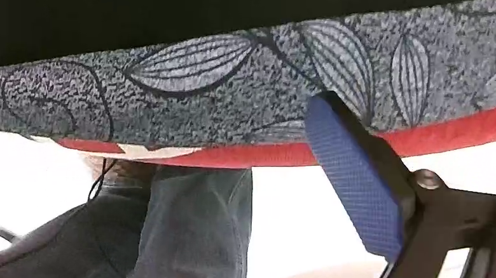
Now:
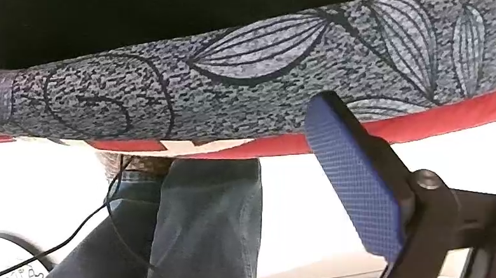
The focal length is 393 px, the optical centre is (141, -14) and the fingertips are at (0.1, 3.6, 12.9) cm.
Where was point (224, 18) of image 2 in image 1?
[163, 34]
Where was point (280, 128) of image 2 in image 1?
[213, 140]
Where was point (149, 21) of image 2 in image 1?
[102, 33]
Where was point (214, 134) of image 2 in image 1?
[153, 141]
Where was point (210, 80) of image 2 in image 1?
[142, 90]
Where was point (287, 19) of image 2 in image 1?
[218, 39]
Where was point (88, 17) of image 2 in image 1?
[43, 27]
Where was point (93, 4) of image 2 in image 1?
[48, 16]
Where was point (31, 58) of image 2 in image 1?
out of view
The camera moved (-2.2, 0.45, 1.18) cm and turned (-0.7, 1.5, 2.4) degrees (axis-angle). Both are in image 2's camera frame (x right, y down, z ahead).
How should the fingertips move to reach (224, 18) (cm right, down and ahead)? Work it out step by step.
Same point in image 1: (163, 34)
Lens distortion: small
Without the rotation = (163, 34) rotated by (0.7, -1.5, -2.4) degrees = (155, 28)
Parallax in x = 155 - 224 = -69 px
Pixels from centre = 155 - 141 = 14 px
Depth = (focal length * move right - pixels from centre * move ahead) / parallax = (393 * (-2.2) - 14 * 1.18) / (-69) = (-864.6 - 16.52) / (-69) = -881.12 / (-69) = 12.8 cm
Right of the camera = (x - centre x) * depth / focal length = (224 - 141) * 12.8 / 393 = 2.7 cm
Down from the camera = (y - centre y) * depth / focal length = (18 - (-14)) * 12.8 / 393 = 1.0 cm
From the fingertips = (right, down, depth) - fingertips = (2.7, 1.0, 12.8) - (0.1, 3.6, 12.9) = (2.6, -2.6, -0.1) cm
Between the fingers? no
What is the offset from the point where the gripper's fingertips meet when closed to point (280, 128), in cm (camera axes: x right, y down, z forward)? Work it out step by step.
Same point in image 1: (213, 140)
Lens distortion: too large to triangulate
Depth by eye: about 11.9 cm
Right of the camera: about 4.7 cm
Down from the camera: about 4.8 cm
From the fingertips = (right, down, depth) - fingertips = (4.7, 4.8, 11.9) - (0.1, 3.6, 12.9) = (4.6, 1.2, -1.0) cm
Between the fingers? maybe
